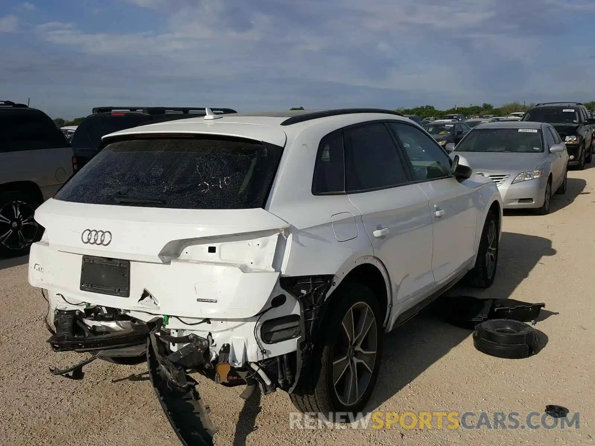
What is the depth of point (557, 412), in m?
3.61
